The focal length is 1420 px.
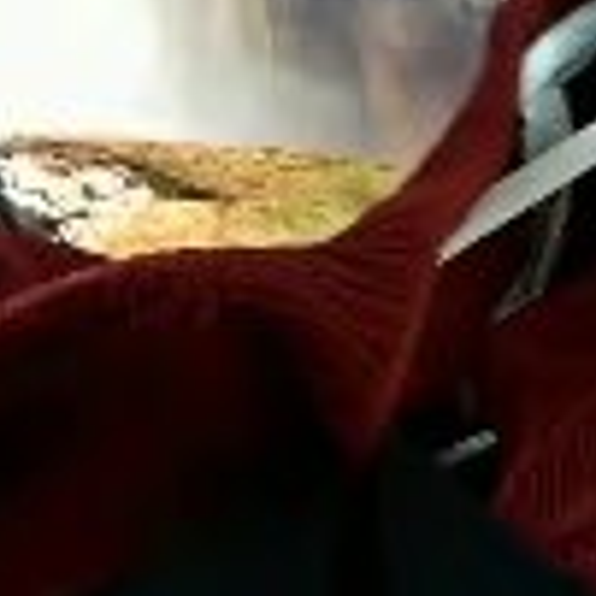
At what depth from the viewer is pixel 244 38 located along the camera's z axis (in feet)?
2.072

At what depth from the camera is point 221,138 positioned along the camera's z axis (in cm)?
61.1

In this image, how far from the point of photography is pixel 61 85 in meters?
0.584

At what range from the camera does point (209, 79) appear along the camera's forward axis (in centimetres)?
61.6

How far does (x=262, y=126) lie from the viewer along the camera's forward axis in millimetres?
623

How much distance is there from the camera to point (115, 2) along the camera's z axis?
1.994 ft

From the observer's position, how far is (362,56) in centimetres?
66.0
